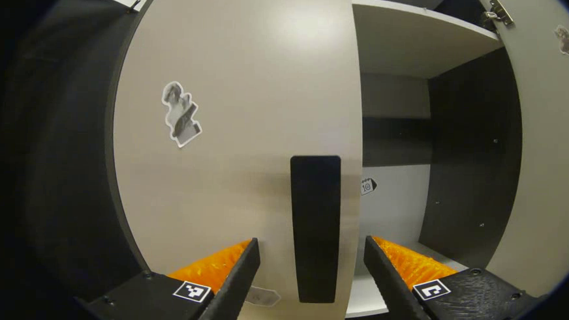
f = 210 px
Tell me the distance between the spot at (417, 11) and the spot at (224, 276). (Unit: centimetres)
Close to 33.7 centimetres.
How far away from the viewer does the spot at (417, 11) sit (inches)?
Close to 5.8 inches.
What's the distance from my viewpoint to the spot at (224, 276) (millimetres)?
100 millimetres from the camera.
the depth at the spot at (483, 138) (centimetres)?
21.6 centimetres or so.
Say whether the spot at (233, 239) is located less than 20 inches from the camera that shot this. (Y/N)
Y
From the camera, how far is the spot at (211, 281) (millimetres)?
It's about 92 millimetres away.
